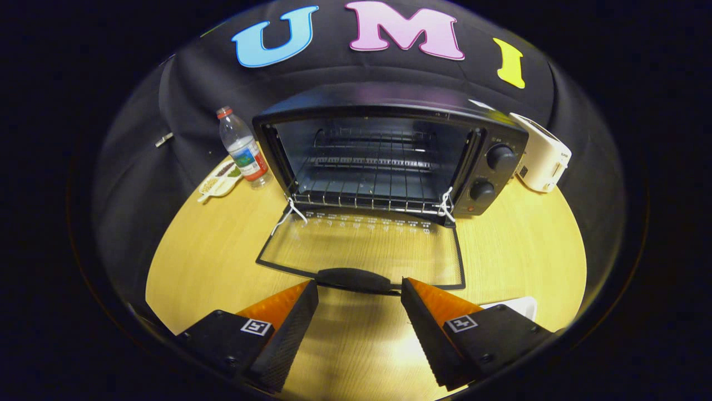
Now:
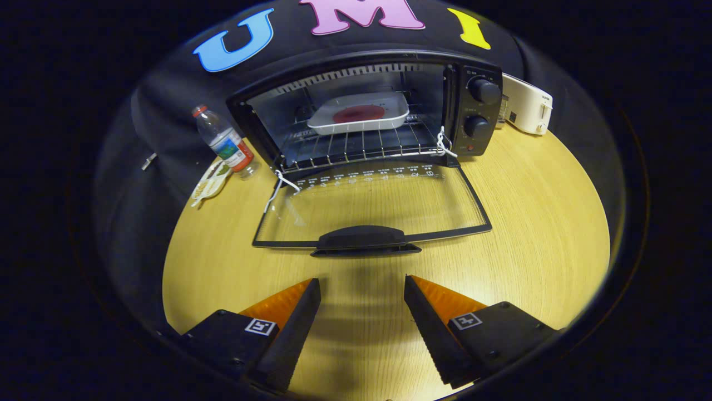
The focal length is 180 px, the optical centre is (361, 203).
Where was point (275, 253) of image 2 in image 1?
[274, 270]
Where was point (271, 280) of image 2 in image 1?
[266, 294]
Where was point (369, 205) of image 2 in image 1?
[365, 248]
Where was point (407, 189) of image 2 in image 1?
[403, 240]
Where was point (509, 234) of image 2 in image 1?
[481, 290]
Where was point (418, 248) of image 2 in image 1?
[397, 294]
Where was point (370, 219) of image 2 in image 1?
[364, 261]
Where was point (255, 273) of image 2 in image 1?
[252, 284]
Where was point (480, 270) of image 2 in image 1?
hidden
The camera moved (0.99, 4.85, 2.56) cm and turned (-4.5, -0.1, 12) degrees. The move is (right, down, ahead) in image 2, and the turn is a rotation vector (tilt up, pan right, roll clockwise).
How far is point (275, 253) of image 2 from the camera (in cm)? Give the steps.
In image 1: (274, 270)
Lens distortion: too large to triangulate
Depth ≈ 21.4 cm
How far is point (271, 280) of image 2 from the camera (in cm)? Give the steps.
In image 1: (266, 294)
Lens distortion: too large to triangulate
Depth ≈ 19.0 cm
